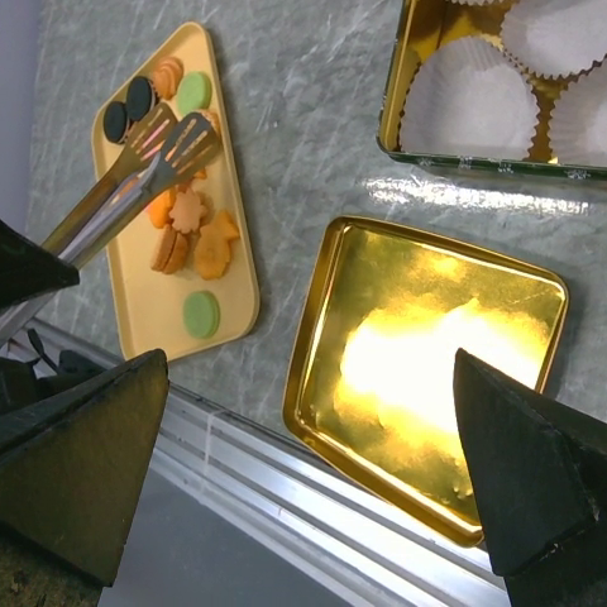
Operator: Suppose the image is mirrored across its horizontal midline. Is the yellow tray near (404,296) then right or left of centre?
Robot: right
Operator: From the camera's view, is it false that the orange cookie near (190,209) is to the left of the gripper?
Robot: no
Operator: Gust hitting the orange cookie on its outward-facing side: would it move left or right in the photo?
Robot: right
